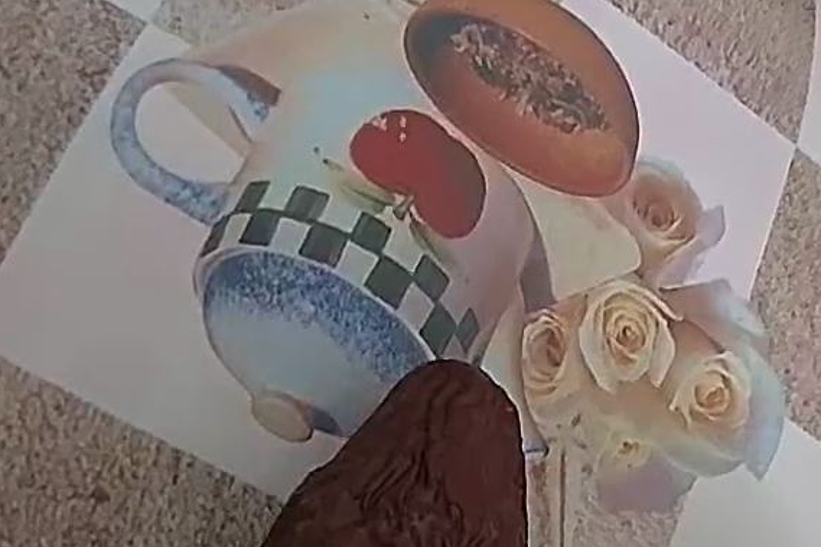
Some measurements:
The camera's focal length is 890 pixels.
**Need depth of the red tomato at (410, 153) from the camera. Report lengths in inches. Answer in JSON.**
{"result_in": 6.0}

